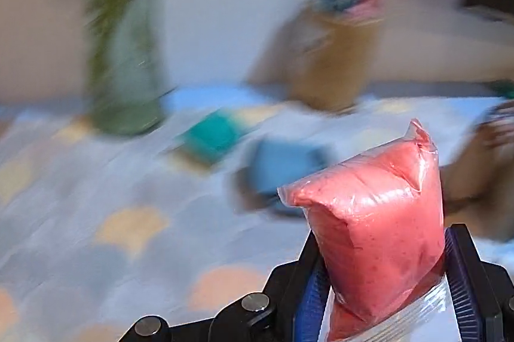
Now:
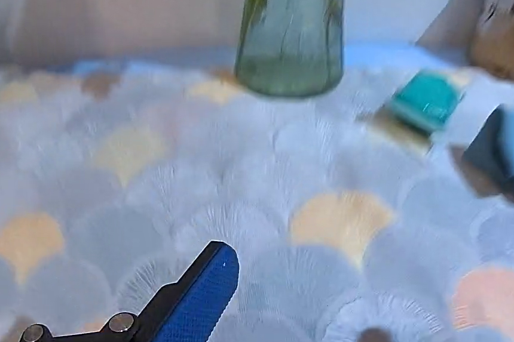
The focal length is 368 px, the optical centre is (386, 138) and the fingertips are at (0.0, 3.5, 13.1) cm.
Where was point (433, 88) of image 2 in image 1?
[216, 125]
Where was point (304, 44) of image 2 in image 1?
[132, 93]
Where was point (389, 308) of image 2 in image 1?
[145, 292]
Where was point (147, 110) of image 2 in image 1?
[24, 150]
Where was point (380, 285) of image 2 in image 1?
[142, 276]
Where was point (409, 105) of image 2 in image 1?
[198, 140]
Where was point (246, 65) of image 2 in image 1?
[94, 112]
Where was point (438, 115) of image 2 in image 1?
[219, 147]
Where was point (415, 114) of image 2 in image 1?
[201, 147]
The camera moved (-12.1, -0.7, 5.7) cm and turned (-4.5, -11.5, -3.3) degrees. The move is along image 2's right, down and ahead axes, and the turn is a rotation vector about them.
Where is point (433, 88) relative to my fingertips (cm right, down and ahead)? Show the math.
Match in image 1: (216, 125)
Lens distortion: too large to triangulate
Depth by eye: about 26.8 cm
Right of the camera = (x - centre x) * depth / focal length = (433 - 386) * 26.8 / 368 = 3.4 cm
Down from the camera = (y - centre y) * depth / focal length = (88 - 138) * 26.8 / 368 = -3.6 cm
From the fingertips = (right, down, depth) - fingertips = (3.4, -3.6, 26.8) - (0.0, 3.5, 13.1) = (3.4, -7.1, 13.7) cm
If I closed now, would that point be between the fingertips? no
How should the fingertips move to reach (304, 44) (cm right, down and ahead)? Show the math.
Match in image 1: (132, 93)
Lens distortion: too large to triangulate
Depth by eye: about 27.8 cm
Right of the camera: about -6.5 cm
Down from the camera: about -7.4 cm
From the fingertips = (right, down, depth) - fingertips = (-6.5, -7.4, 27.8) - (0.0, 3.5, 13.1) = (-6.5, -10.9, 14.7) cm
If I closed now, would that point be between the fingertips? no
